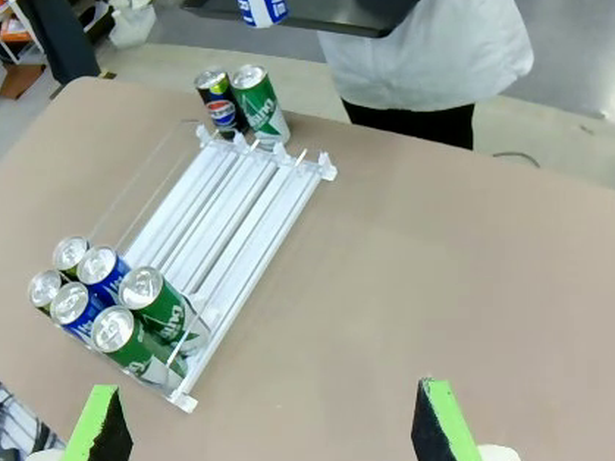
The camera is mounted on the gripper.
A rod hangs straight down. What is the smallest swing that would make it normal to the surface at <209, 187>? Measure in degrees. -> 0°
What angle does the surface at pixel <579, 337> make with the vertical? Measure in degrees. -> 90°
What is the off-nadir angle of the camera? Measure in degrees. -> 37°
